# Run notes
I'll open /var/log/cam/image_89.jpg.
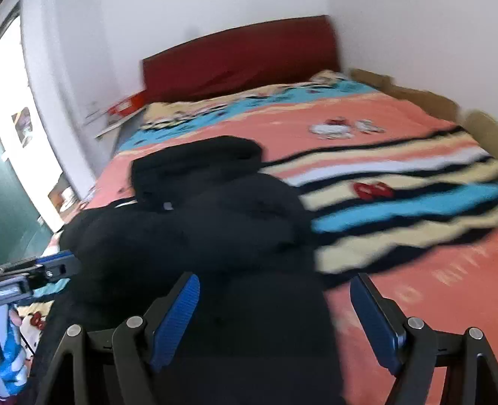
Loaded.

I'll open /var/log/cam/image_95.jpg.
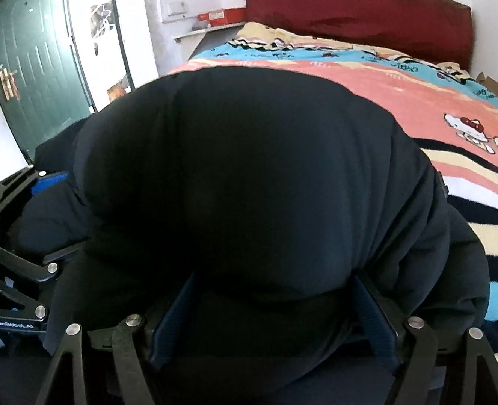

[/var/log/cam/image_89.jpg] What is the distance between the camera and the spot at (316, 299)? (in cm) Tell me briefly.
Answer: Approximately 21.7 cm.
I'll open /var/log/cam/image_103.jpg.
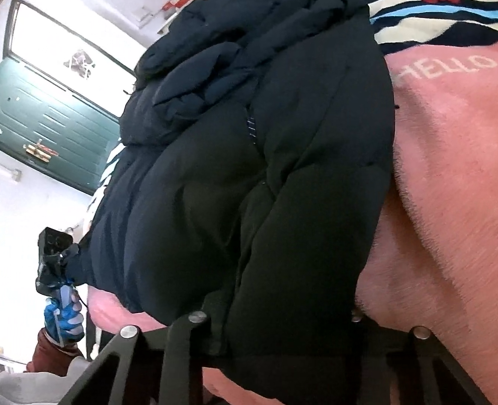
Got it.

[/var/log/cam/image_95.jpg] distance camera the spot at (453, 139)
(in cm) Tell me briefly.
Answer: About 32.1 cm.
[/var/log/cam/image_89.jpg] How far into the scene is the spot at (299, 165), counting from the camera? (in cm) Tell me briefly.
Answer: The camera is 57.5 cm from the spot at (299, 165).
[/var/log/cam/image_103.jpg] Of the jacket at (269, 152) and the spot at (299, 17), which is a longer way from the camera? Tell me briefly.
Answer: The spot at (299, 17), by depth.
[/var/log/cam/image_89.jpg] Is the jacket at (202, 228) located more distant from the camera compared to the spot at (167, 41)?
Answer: no
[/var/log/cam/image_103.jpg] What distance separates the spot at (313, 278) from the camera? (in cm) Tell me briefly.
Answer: Looks like 7.5 cm.
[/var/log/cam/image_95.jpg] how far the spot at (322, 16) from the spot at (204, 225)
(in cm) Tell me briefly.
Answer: Best guess: 151.0 cm.
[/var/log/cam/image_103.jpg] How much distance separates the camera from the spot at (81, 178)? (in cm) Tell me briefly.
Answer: 164.3 cm from the camera.
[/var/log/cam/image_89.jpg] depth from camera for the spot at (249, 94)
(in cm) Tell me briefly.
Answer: Around 141.6 cm.
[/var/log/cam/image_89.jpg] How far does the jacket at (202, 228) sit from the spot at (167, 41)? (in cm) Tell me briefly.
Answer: approx 181.6 cm
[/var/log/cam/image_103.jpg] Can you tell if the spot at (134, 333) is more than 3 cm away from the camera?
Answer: yes
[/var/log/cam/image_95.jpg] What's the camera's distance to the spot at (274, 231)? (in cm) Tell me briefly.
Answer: Roughly 8.5 cm.
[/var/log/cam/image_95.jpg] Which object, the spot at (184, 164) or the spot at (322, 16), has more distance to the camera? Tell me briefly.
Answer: The more distant is the spot at (322, 16).
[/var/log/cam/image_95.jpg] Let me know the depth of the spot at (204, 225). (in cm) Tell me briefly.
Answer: 9.3 cm, roughly.
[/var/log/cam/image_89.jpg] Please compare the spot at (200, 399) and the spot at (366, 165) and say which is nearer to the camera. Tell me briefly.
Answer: the spot at (200, 399)
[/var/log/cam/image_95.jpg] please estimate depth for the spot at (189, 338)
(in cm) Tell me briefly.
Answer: Roughly 8.3 cm from the viewpoint.
